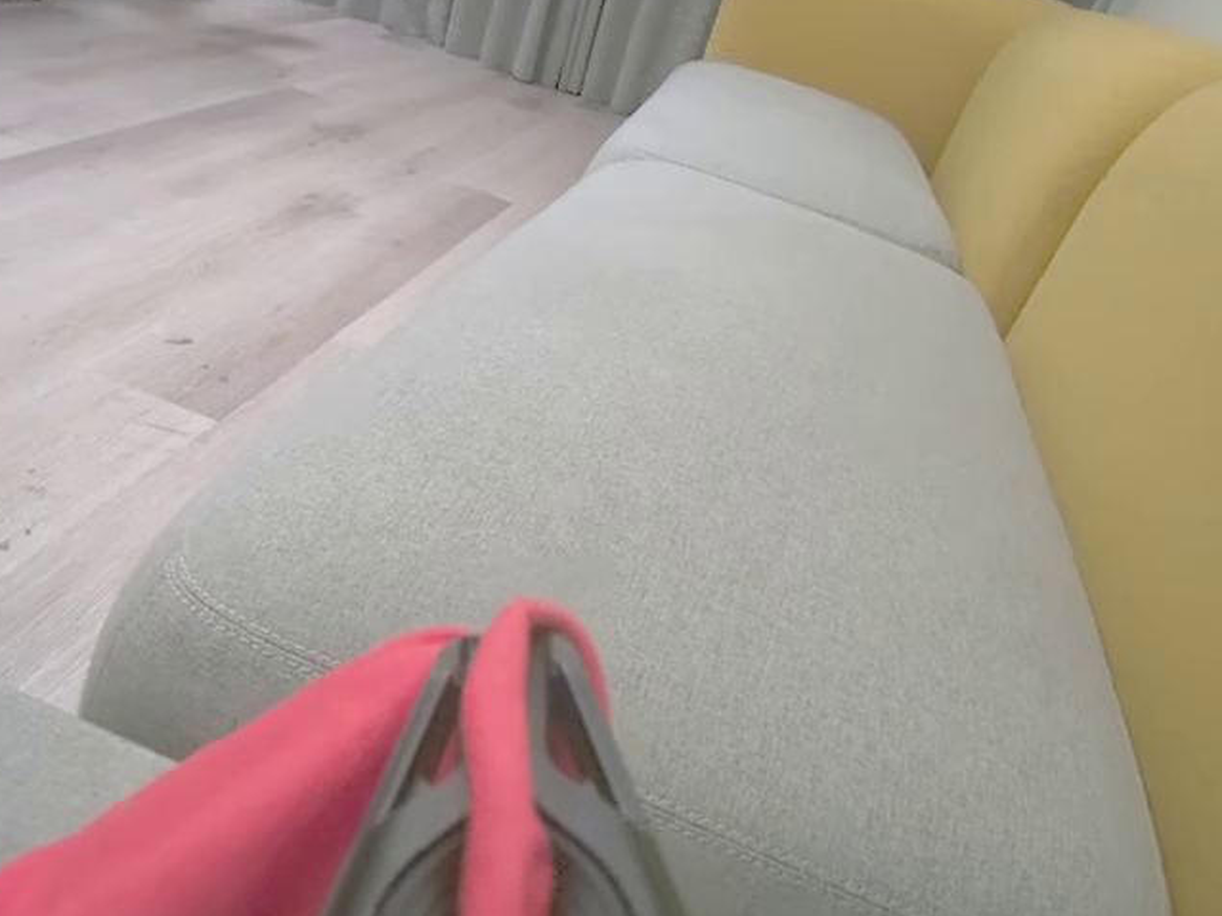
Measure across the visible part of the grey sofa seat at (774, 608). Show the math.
True span ~ 51.8 cm
Opposite edges: (309, 399), (1136, 771)
Span in the image = sqrt((1136 - 309)**2 + (771 - 399)**2) = 907 px
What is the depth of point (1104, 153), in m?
1.157
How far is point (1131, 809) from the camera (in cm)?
48.3
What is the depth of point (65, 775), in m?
0.321
